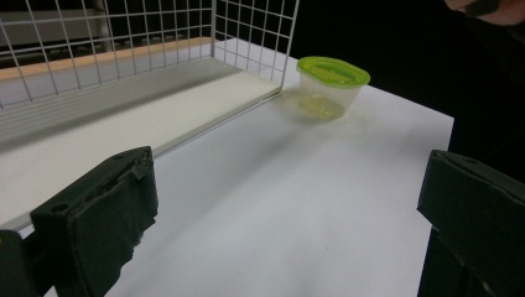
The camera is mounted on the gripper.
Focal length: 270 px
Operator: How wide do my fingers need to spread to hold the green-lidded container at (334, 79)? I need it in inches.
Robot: 3.2 in.
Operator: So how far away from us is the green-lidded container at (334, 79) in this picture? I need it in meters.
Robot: 0.375 m.
